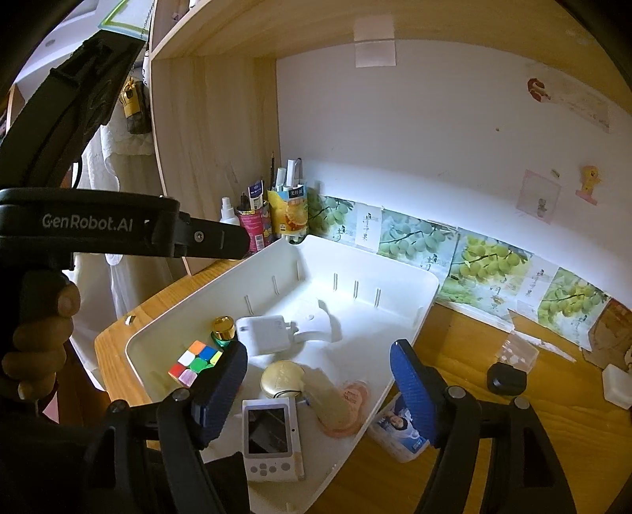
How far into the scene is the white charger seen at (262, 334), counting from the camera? Approx. 0.273 m
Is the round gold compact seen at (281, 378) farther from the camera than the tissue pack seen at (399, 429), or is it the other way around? The round gold compact
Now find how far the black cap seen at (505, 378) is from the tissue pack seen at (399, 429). Approx. 0.160 m
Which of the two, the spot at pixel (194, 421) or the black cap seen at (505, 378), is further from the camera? The black cap seen at (505, 378)
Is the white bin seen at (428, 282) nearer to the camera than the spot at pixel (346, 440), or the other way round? The spot at pixel (346, 440)
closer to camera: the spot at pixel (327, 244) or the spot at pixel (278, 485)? The spot at pixel (278, 485)
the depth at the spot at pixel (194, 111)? Approx. 0.320 m
